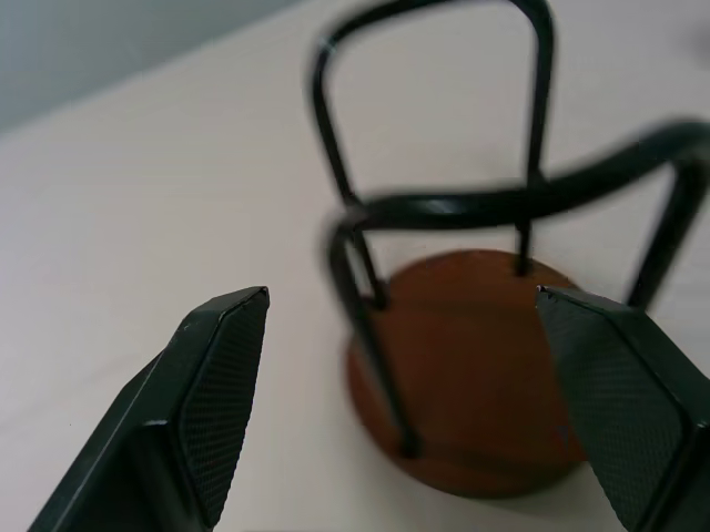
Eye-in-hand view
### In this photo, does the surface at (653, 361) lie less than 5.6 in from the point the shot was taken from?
Yes

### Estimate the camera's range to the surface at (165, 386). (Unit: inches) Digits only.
2.5

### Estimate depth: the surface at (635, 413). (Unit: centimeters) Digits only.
6.8

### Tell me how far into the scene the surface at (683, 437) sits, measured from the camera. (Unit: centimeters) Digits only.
5.9

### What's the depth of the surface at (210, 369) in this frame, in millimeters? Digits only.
67

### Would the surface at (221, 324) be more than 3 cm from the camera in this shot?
Yes

